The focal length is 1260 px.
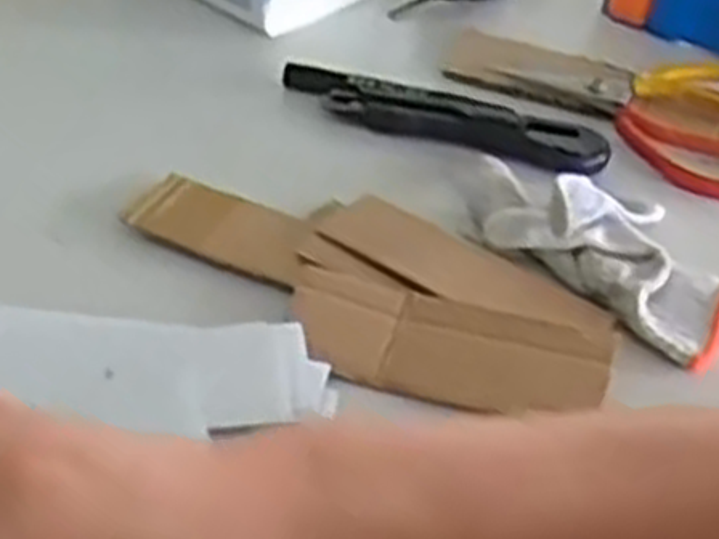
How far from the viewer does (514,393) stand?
1.702ft

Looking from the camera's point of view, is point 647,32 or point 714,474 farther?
point 647,32

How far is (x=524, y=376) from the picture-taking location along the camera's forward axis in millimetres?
523

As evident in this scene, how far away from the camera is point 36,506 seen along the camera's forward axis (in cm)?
31.1

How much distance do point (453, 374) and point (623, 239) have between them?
0.12 metres

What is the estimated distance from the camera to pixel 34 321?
19.97 inches

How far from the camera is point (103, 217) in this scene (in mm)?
592

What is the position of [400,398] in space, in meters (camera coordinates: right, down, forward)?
(0.017, 0.054, 0.522)

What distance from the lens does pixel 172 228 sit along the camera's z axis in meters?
0.59

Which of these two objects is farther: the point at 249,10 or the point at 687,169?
the point at 249,10

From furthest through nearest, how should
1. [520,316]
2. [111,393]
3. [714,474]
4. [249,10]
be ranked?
[249,10], [520,316], [111,393], [714,474]

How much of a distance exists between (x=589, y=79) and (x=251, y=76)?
0.632 feet

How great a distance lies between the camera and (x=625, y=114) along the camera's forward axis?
0.70m

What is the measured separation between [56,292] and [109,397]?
0.317 ft

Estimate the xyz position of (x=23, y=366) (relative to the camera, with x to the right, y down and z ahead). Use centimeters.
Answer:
(-13.0, 3.8, 49.0)

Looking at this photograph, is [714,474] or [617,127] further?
[617,127]

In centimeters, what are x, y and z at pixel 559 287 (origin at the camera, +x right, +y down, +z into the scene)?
(9.2, 0.9, 58.2)

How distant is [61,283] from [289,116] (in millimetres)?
183

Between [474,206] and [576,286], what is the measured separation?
0.07 metres

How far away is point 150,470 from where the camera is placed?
12.93 inches

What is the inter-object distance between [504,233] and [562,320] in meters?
0.06

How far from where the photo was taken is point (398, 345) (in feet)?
1.76

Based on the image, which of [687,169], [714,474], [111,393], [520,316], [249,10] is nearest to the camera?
[714,474]
